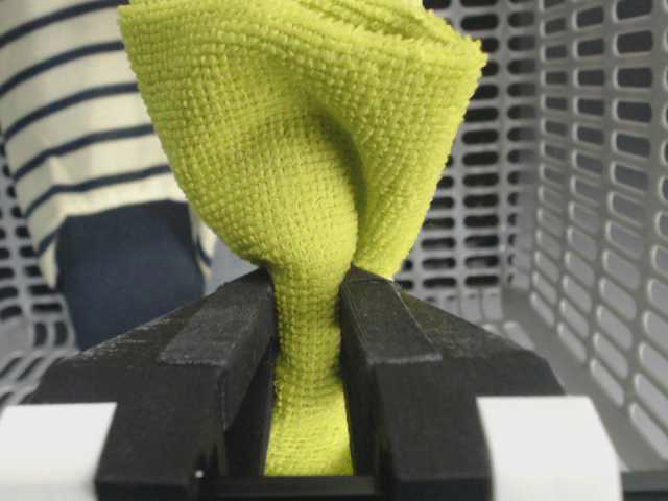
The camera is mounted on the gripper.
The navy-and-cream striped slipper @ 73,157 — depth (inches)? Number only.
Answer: 12.5
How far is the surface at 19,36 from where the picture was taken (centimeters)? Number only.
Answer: 30.9
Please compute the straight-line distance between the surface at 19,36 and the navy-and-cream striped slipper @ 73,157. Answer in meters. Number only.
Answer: 0.061
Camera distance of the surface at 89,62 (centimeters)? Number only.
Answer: 30.9
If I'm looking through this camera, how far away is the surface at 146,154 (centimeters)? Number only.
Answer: 31.8
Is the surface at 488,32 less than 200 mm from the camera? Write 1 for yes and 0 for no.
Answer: 0
